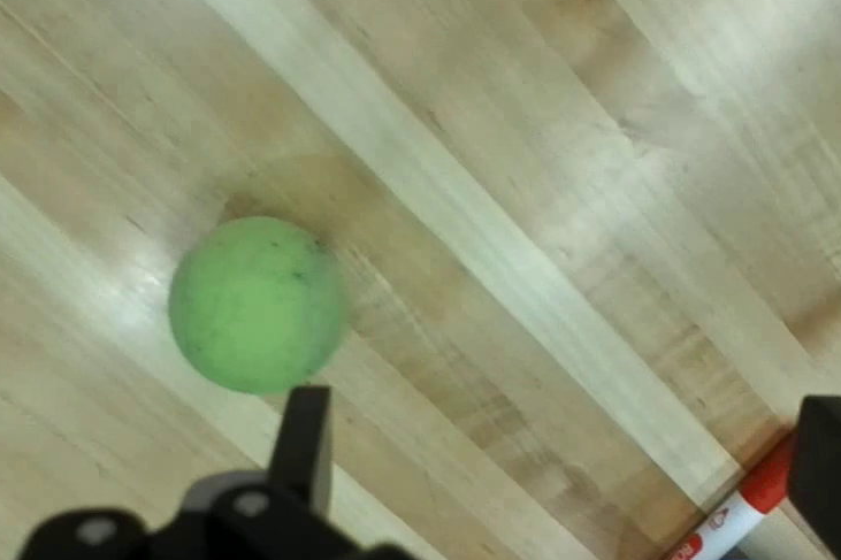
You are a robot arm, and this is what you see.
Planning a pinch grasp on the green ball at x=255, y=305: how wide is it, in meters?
0.061 m

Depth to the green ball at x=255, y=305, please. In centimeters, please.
28.2 cm

